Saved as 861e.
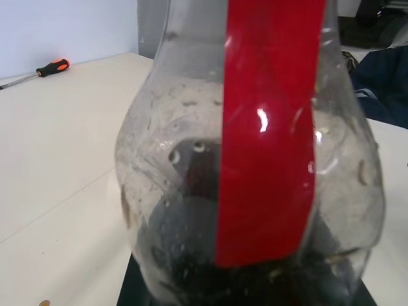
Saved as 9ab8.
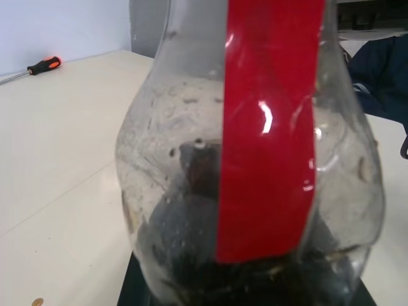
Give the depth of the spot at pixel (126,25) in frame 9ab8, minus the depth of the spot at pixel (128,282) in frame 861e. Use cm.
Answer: 77.0 cm.
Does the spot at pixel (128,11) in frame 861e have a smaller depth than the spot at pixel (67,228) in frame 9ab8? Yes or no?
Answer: No.
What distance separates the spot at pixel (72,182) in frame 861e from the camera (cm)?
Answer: 32.6 cm.
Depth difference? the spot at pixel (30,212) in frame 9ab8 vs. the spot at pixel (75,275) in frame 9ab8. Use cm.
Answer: 4.9 cm.
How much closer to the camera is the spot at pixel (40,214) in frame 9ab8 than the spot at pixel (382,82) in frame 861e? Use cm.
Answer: 64.3 cm.
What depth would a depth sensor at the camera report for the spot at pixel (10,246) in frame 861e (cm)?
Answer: 24.4 cm.
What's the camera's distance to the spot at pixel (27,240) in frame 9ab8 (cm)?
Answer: 23.2 cm.
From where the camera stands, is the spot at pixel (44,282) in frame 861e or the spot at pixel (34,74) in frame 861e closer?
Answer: The spot at pixel (44,282) in frame 861e.
